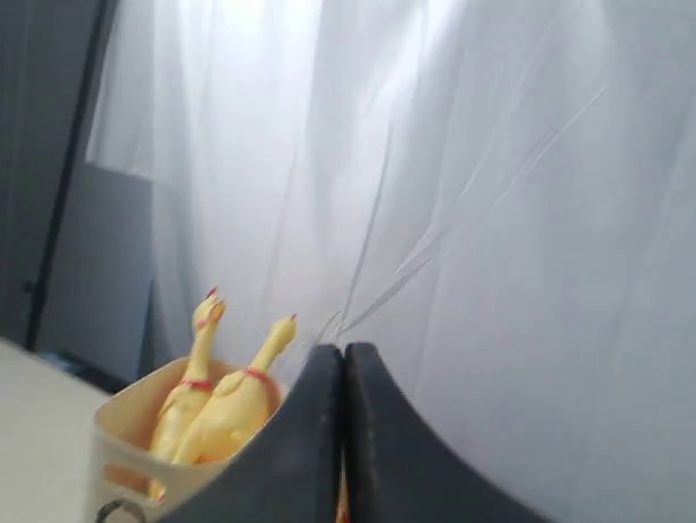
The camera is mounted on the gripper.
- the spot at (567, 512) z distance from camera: 78.9cm
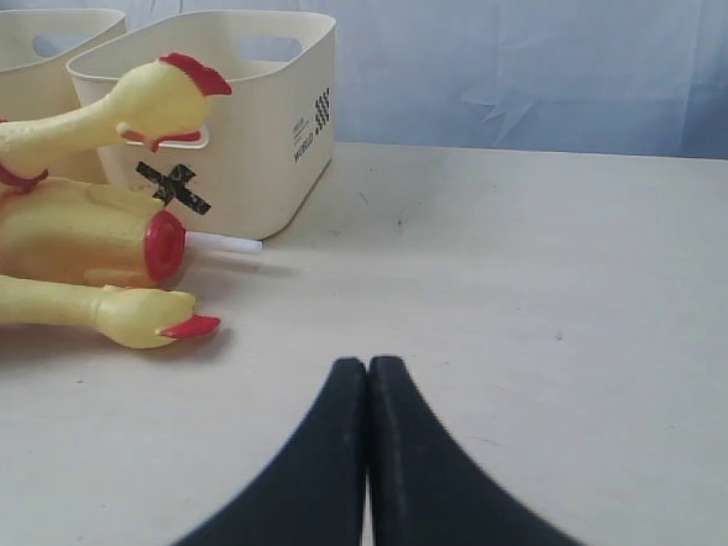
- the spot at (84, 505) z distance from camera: 31.9cm
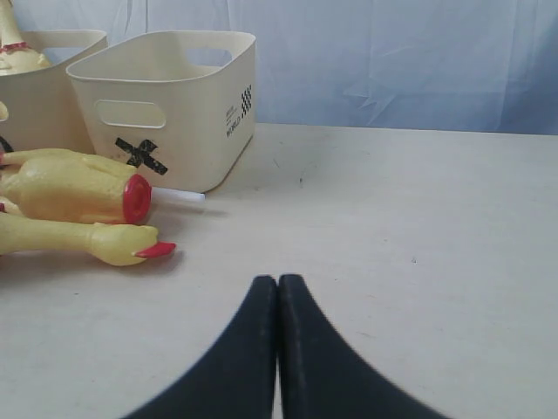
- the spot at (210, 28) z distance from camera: 78.3cm
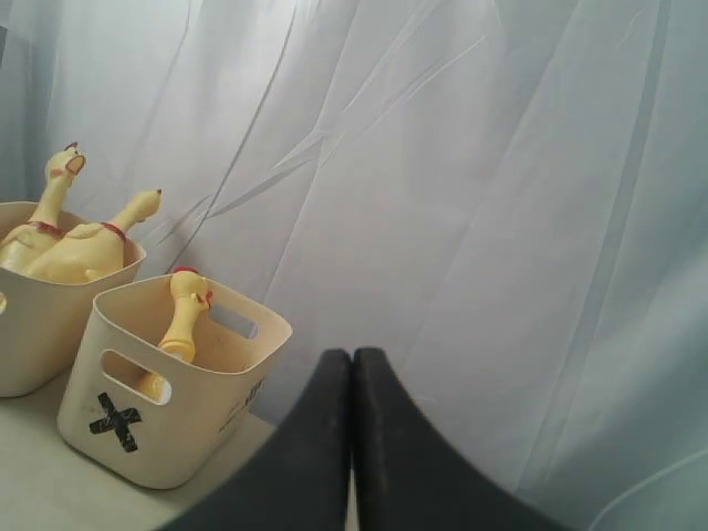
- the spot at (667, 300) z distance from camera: 73.9cm
